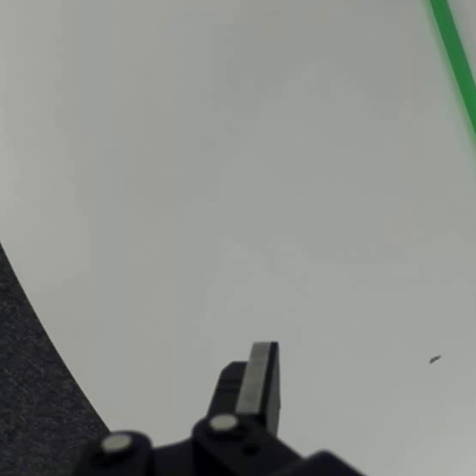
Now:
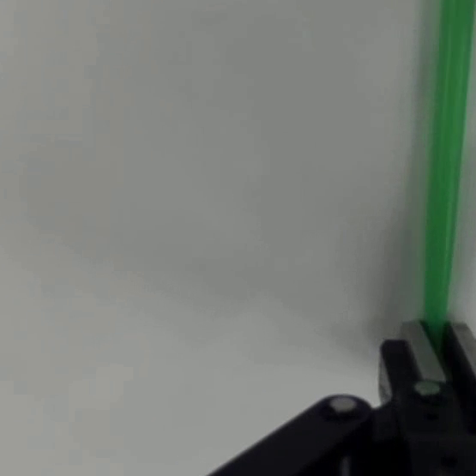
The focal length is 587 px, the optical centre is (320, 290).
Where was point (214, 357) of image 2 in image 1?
[373, 237]
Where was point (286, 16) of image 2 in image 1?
[402, 58]
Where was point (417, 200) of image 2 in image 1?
[475, 142]
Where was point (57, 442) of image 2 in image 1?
[292, 293]
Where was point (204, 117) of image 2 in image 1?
[364, 112]
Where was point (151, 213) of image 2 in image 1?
[339, 163]
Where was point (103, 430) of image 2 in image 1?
[316, 284]
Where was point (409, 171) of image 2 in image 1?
[469, 127]
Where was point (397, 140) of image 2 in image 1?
[462, 112]
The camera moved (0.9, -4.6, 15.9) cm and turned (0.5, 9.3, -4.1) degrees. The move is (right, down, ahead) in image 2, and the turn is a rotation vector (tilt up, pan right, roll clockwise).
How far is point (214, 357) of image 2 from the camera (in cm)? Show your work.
In image 1: (373, 237)
Lens distortion: small
With the camera's turn undone = (373, 237) rotated by (-0.5, -9.3, 4.1) degrees = (281, 243)
Disparity in y = 243 - 357 = -114 px
Pixels from centre = 243 - 290 = -47 px
Depth = (focal length * move down - pixels from centre * move ahead) / disparity = (587 * (-4.6) - (-47) * 15.9) / (-114) = (-2700.2 - (-747.3)) / (-114) = -1952.9 / (-114) = 17.1 cm
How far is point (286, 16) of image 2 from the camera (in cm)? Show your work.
In image 1: (402, 58)
Lens distortion: small
With the camera's turn undone = (402, 58) rotated by (-0.5, -9.3, 4.1) degrees = (322, 70)
Disparity in y = 70 - 16 = 54 px
Pixels from centre = 70 - 290 = -220 px
Depth = (focal length * move down - pixels from centre * move ahead) / disparity = (587 * (-4.6) - (-220) * 15.9) / 54 = (-2700.2 - (-3498)) / 54 = 797.8 / 54 = 14.8 cm
